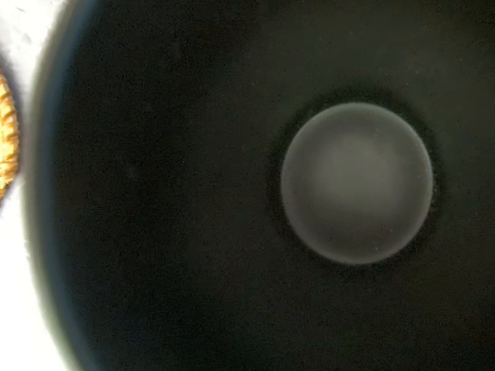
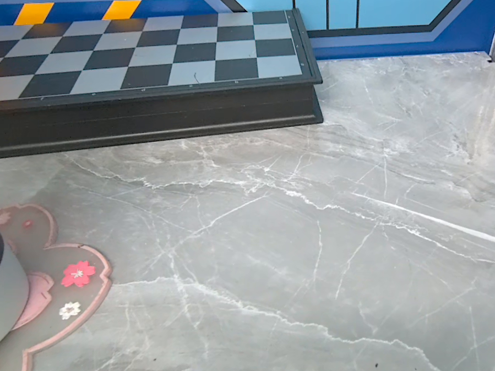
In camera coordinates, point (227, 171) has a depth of 298 mm.
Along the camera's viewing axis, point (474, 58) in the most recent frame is 377 mm out.
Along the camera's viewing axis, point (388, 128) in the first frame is 133 mm out.
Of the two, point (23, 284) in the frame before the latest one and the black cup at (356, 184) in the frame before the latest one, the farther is point (23, 284) in the frame before the latest one.
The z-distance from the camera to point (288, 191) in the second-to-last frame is 142 mm.
